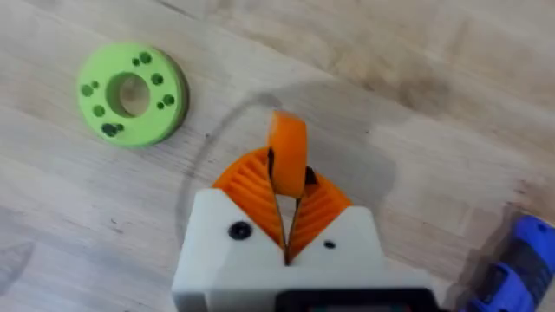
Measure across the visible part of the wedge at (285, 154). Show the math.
True size ≈ 2.1 cm
Opposite edges: (272, 154), (307, 154)
Size in the image = 307 - 272 = 35 px
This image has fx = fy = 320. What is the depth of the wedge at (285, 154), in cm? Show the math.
Depth = focal length * true size / size in the image = 320 * 2.1 / 35 = 19.2 cm
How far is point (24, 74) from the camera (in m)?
0.281
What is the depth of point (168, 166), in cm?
29.4
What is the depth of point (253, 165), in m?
0.183
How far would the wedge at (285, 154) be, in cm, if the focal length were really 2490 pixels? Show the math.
Depth = focal length * true size / size in the image = 2490 * 2.1 / 35 = 149.4 cm
